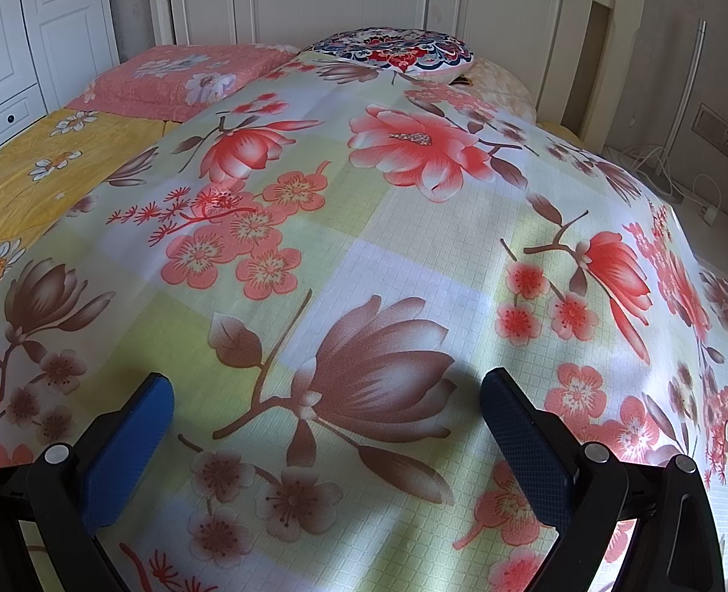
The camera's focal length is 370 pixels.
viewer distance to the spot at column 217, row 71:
69.5 centimeters
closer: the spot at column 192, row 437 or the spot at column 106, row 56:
the spot at column 192, row 437
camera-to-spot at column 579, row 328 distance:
11.9 centimeters
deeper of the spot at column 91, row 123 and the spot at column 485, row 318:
the spot at column 91, row 123
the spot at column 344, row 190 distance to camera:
15.0 centimeters
